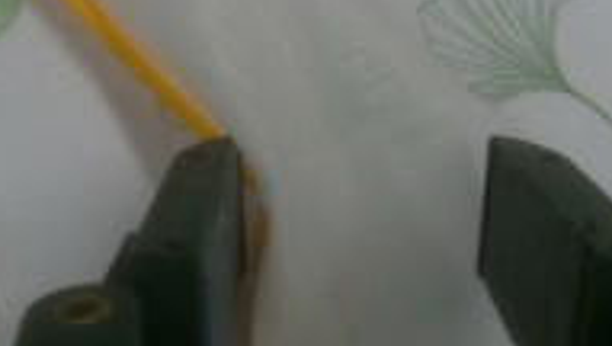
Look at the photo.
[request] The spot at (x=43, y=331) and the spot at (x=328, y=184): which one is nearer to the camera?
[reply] The spot at (x=43, y=331).
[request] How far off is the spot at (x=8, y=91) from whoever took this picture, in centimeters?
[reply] 11.3 centimeters.
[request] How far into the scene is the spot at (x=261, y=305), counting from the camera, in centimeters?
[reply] 9.9 centimeters.
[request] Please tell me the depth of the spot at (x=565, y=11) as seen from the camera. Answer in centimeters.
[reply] 15.2 centimeters.
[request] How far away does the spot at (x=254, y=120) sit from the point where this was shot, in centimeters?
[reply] 10.2 centimeters.
